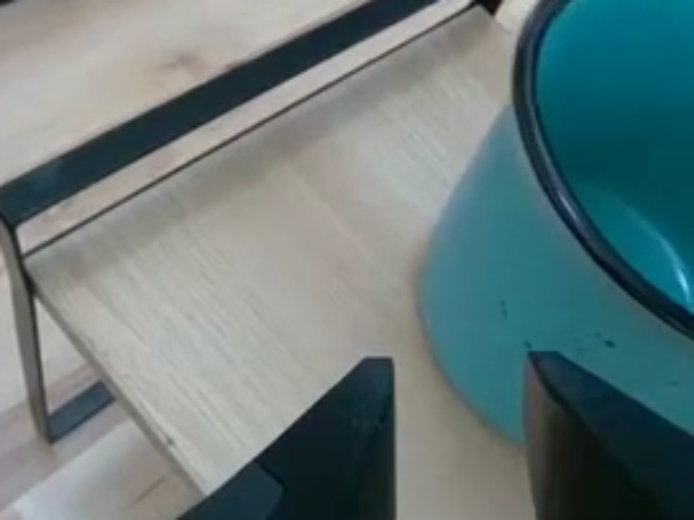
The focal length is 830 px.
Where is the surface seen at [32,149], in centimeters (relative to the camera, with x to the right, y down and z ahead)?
(-15.4, -5.4, 41.1)

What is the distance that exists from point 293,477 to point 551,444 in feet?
0.113

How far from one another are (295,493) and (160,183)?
0.610 ft

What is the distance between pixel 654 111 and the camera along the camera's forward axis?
24.1 centimetres

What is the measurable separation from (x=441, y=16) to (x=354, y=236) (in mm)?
107

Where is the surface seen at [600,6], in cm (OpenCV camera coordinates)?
(6.7, -6.7, 21.6)

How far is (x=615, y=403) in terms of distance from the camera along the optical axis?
8.8cm

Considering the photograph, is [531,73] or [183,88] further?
[183,88]

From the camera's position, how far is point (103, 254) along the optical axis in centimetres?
23.2

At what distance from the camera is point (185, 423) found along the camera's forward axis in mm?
218

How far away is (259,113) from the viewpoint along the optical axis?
0.864ft

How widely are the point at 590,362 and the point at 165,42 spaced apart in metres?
0.344

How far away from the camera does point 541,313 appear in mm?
193

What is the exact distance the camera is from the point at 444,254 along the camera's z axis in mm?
231

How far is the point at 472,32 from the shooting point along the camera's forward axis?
0.311 metres

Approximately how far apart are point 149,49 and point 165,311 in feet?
0.881

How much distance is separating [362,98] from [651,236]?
0.106 m

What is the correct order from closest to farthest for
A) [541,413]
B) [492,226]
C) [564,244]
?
[541,413]
[564,244]
[492,226]

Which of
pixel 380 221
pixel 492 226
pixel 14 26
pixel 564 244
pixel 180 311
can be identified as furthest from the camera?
pixel 14 26

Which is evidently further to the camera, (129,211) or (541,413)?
(129,211)

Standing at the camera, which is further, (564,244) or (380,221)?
(380,221)

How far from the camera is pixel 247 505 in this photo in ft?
0.217

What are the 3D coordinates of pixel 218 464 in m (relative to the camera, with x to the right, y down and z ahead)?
(-0.033, 0.052, 0.215)
